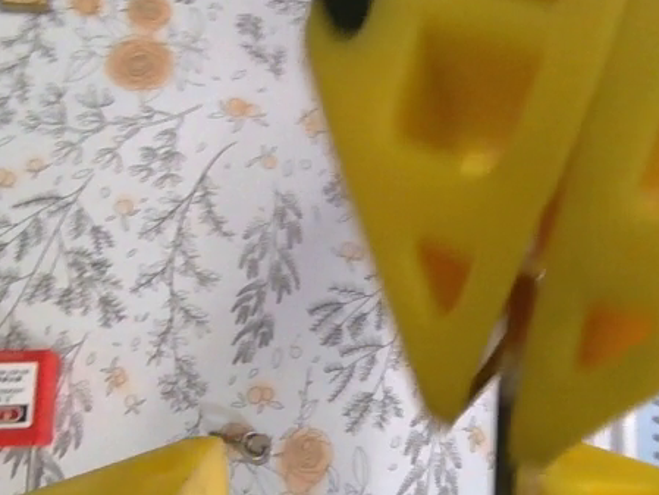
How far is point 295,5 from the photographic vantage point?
15.70 inches

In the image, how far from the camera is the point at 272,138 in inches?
14.29

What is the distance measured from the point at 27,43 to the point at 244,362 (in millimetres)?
235

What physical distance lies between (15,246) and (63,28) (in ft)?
0.47

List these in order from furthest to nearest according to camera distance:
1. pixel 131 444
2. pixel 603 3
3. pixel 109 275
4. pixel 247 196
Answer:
pixel 247 196 > pixel 109 275 > pixel 131 444 > pixel 603 3

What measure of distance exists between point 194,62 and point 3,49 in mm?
111

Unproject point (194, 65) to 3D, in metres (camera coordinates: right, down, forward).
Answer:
(-0.086, -0.116, 0.370)

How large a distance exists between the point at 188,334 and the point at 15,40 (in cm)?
21.0

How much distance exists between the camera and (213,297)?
32.5 cm

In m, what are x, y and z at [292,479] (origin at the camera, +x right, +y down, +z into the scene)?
(-0.019, 0.123, 0.302)

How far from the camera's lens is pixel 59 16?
363mm

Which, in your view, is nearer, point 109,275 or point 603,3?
point 603,3

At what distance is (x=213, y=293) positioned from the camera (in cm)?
32.6

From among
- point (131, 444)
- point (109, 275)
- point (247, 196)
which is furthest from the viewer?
point (247, 196)

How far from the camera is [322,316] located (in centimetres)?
33.3

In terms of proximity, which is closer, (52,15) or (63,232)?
(63,232)

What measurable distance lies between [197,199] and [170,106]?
0.210ft

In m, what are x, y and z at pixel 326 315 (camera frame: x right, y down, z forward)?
(-0.002, 0.039, 0.333)

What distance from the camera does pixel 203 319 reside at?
1.050 feet

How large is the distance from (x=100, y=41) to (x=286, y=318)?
0.688 ft

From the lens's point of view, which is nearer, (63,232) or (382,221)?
(382,221)

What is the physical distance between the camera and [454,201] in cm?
4.5

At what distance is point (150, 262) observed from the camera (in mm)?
325
